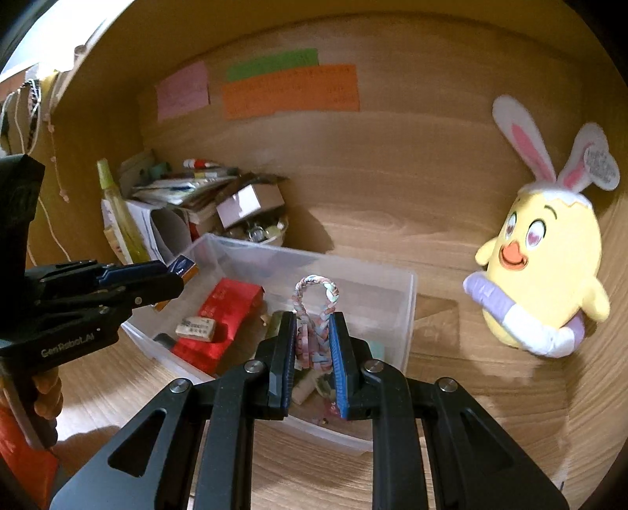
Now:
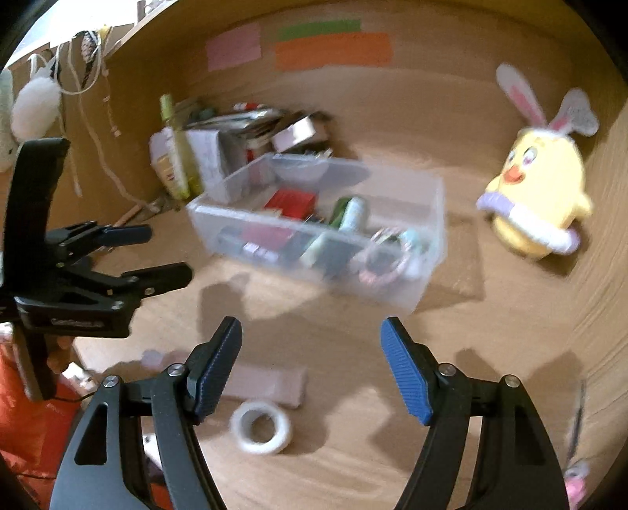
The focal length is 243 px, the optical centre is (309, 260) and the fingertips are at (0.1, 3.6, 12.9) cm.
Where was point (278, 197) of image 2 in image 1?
[221, 289]
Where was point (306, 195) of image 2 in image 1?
[252, 288]
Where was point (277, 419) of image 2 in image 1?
out of view
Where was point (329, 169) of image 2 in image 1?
[278, 254]
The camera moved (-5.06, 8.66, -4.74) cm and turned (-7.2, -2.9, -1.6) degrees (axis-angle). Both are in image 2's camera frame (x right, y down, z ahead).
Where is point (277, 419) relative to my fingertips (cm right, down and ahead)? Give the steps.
Same point in image 1: out of view, so can't triangulate
Depth ≈ 12.8 cm
Right of the camera ≈ -2.0 cm
Down from the camera ≈ 10.0 cm
From the fingertips = (right, down, depth) - fingertips = (-2.0, 10.0, 12.8) - (0.1, 3.6, 12.9) = (-2.1, 6.4, -0.1) cm
Would the fingertips close on that exact spot? no
